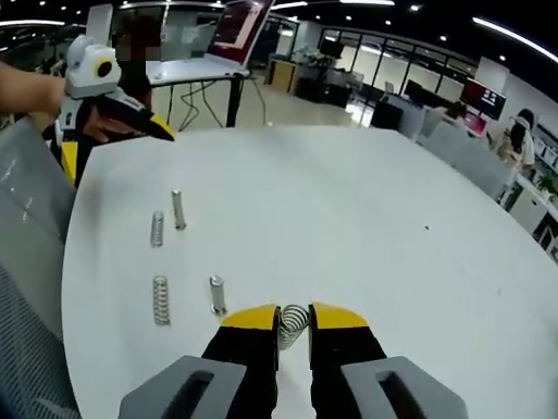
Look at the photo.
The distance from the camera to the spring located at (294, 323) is 119 mm.
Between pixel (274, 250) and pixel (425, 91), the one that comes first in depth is pixel (274, 250).
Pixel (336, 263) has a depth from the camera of 289 mm.
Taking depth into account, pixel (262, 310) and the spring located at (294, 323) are 31 mm apart.
